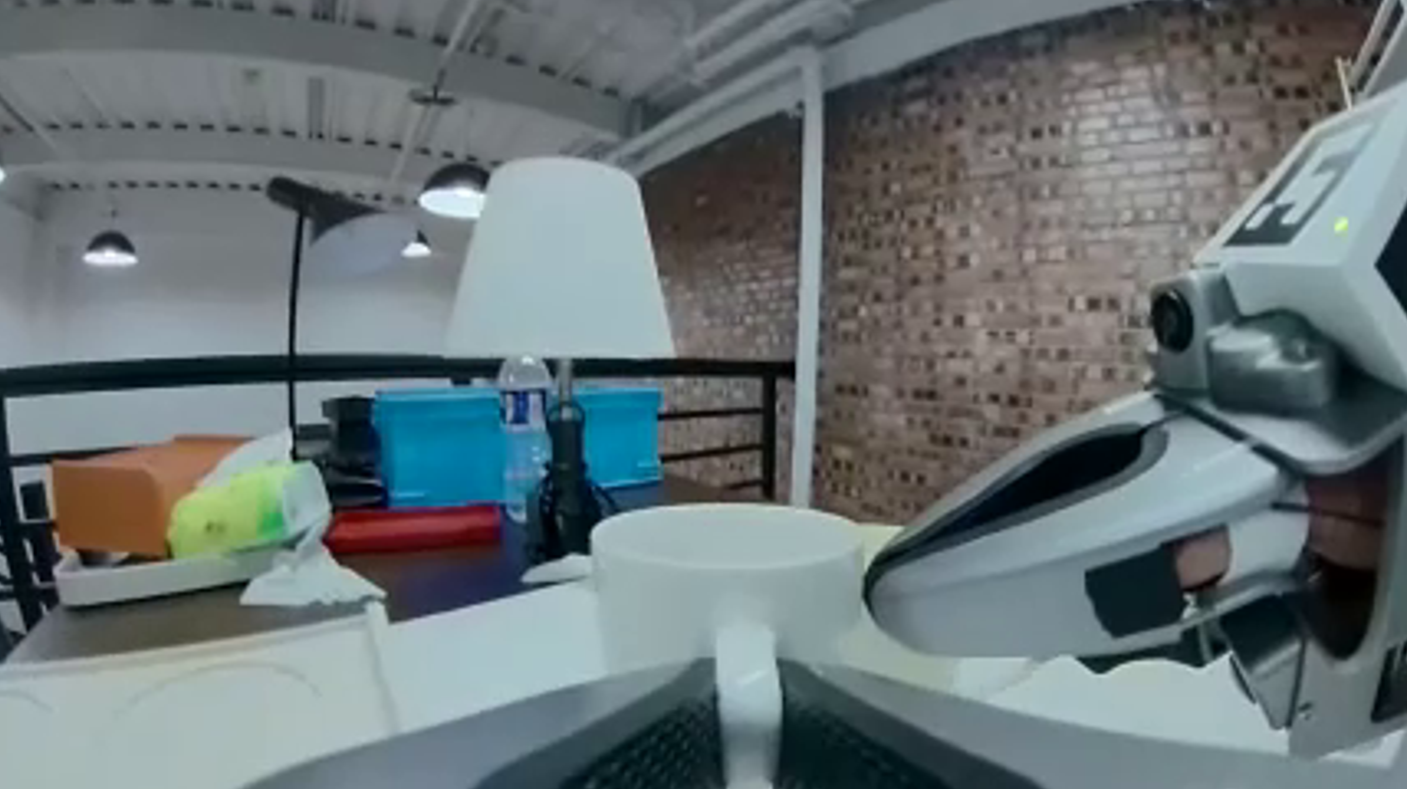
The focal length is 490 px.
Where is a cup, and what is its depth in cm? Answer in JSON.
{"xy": [682, 576], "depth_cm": 11.7}
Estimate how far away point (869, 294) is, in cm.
219.4
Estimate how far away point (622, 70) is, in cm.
298.8
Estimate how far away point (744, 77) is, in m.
2.46
